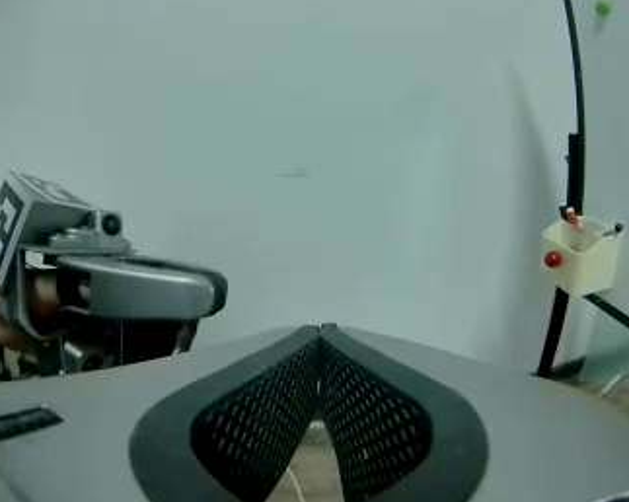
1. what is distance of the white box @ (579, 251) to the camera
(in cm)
41.8 centimetres.
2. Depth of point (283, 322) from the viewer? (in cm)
108.1 centimetres.
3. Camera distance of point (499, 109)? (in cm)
77.6 centimetres.
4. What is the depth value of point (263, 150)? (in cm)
87.1 centimetres.
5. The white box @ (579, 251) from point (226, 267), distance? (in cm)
97.2 centimetres.
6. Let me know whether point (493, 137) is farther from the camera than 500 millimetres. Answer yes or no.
Yes.
